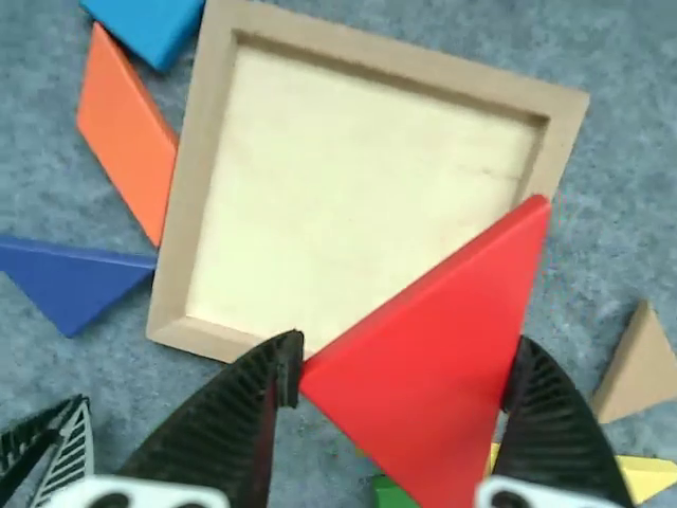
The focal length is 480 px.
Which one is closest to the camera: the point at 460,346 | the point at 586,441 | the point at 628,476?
the point at 586,441

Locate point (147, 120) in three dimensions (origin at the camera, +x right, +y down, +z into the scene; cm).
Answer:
(-6.7, -4.4, 15.8)

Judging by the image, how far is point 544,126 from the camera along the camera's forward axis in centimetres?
15.1

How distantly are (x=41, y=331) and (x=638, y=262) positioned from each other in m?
0.224

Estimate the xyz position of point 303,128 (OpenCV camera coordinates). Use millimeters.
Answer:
(-16, -42, 161)

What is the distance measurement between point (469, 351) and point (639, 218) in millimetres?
92

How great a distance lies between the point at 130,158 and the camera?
161mm

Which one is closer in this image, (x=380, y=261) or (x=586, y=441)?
(x=586, y=441)

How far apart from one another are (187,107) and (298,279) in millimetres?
69

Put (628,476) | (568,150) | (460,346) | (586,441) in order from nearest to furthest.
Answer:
(586,441), (460,346), (568,150), (628,476)

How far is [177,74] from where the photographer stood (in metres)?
0.164

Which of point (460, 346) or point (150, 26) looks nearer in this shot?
point (460, 346)

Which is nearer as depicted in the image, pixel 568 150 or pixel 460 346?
pixel 460 346

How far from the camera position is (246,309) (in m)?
0.177

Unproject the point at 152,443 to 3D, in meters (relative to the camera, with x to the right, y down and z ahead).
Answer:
(-0.034, 0.033, 0.082)

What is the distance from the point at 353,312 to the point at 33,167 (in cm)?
12.9

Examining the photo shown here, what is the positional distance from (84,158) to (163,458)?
5.21 inches

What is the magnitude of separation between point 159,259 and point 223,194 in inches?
1.27

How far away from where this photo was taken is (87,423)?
17.2cm

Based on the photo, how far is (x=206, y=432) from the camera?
87mm

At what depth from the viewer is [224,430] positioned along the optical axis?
0.088 m

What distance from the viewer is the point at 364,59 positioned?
0.486 feet

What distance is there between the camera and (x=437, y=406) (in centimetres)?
11.6
